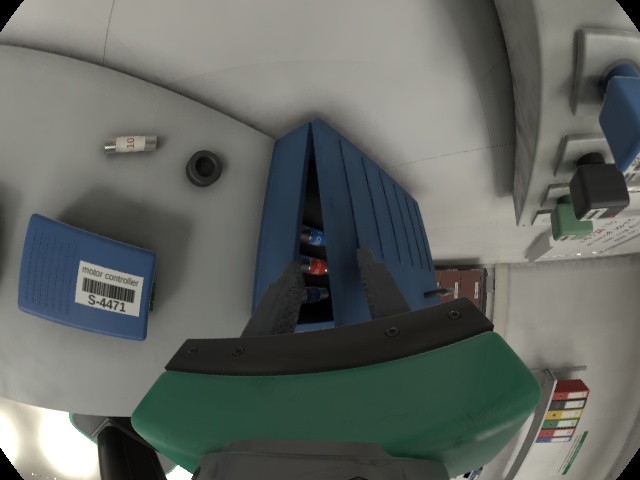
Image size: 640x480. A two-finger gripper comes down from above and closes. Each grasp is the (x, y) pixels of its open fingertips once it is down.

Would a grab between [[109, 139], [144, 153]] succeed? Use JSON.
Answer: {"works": false, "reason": "too_narrow"}

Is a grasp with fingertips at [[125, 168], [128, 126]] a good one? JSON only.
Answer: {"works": true}

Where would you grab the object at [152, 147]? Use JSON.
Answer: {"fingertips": [[129, 164], [131, 129]]}

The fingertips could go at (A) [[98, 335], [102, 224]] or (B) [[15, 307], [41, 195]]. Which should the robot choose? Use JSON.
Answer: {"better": "A", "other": "slips"}

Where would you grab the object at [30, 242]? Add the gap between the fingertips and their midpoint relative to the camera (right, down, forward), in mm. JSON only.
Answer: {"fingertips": [[84, 333], [100, 222]], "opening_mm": 89, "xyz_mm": [-176, 29, 110]}

